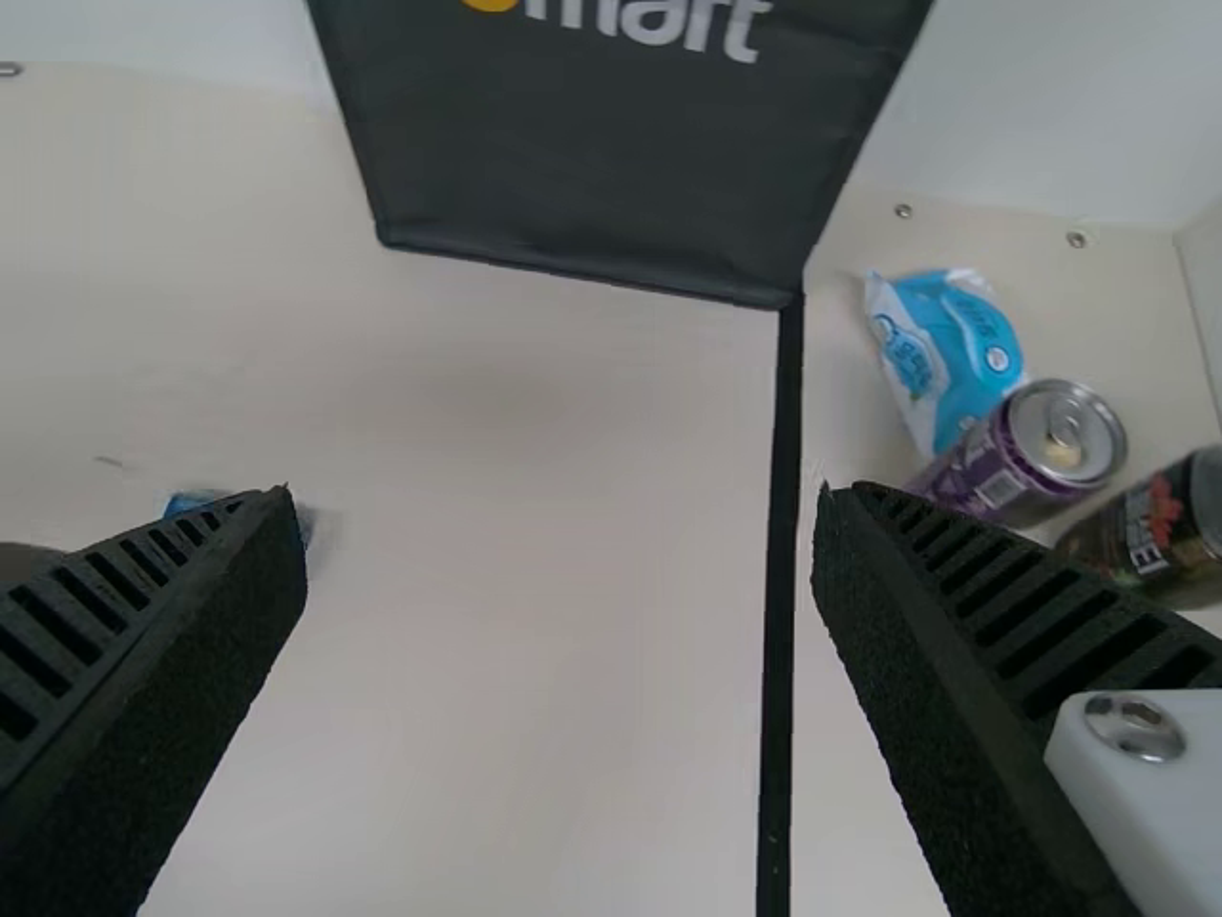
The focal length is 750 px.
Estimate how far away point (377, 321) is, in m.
0.491
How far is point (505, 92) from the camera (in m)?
0.393
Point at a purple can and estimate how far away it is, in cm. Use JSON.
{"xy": [1051, 444], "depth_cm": 33.0}
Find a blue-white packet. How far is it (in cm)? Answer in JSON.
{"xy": [951, 354], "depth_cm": 46.0}
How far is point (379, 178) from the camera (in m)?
0.463
